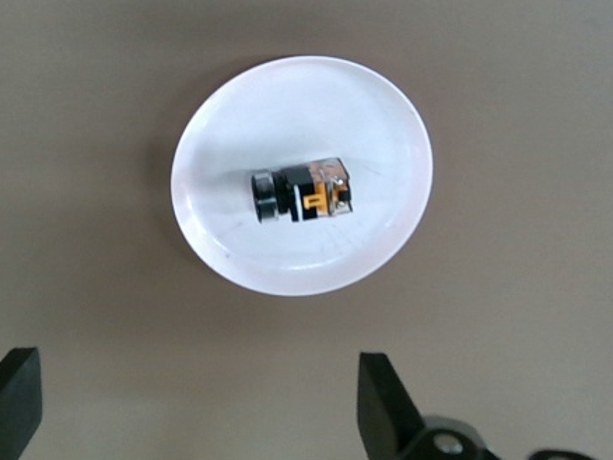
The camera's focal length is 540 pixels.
Along the gripper's own axes, the switch at (303,192) is offset from the fingertips by 5.5 centimetres to the right, 2.0 centimetres up and 20.7 centimetres forward.
